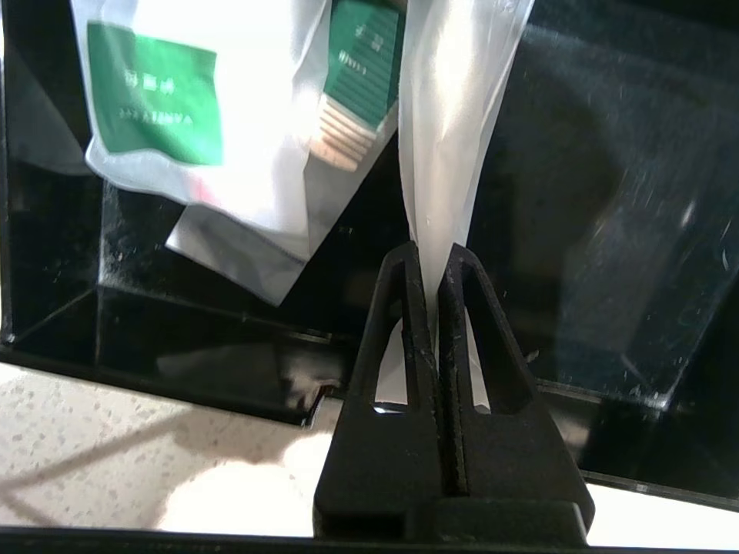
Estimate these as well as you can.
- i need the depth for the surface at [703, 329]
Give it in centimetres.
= 15.9
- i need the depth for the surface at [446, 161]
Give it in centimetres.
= 12.1
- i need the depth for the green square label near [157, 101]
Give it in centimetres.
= 11.3
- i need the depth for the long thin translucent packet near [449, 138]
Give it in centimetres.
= 12.1
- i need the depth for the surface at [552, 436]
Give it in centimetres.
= 7.8
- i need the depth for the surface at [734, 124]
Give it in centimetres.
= 13.8
